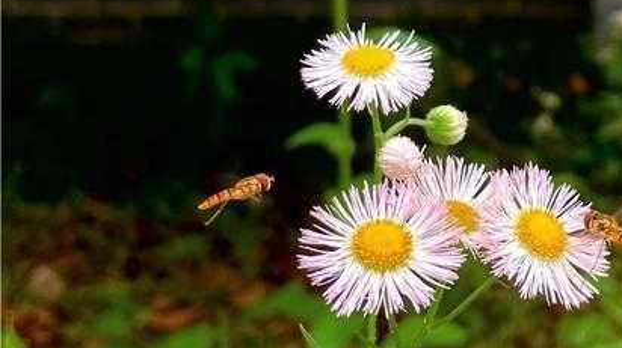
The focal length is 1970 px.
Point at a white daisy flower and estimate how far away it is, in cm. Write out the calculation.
Location: (379, 250)
Endpoints: (302, 250), (459, 250)
Apparent size = 459 - 302 = 157 px
Real size ≈ 2.3 cm
Distance = focal length × real size / apparent size = 1970 × 2.3 / 157 = 28.9 cm
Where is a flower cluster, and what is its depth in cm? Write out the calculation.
Location: (435, 201)
Endpoints: (302, 77), (574, 306)
Apparent size = √((574 - 302)² + (306 - 77)²) = 356 px
Real size ≈ 5.2 cm
Distance = focal length × real size / apparent size = 1970 × 5.2 / 356 = 28.8 cm
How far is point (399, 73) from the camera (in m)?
0.298
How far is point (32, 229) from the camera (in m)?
0.528
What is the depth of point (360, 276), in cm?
28.4
